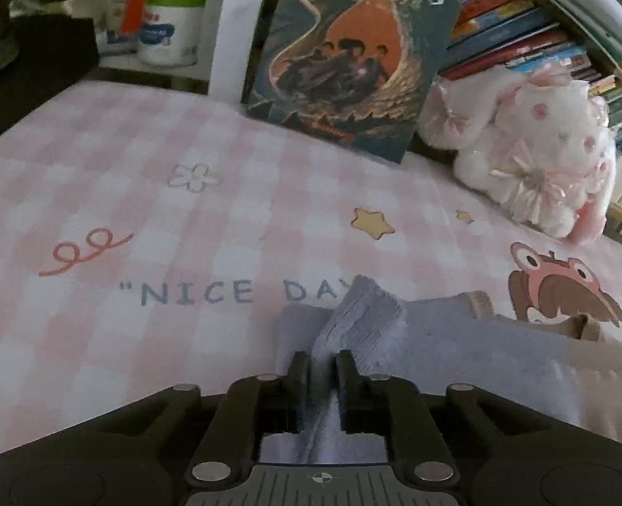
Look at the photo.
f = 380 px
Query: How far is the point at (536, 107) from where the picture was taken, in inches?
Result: about 12.3 in
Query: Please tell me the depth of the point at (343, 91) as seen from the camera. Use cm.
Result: about 34.2 cm
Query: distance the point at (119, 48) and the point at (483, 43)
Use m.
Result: about 0.476 m
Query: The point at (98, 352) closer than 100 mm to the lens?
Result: no
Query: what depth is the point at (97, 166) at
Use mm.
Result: about 261 mm
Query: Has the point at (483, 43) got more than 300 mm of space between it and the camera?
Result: yes
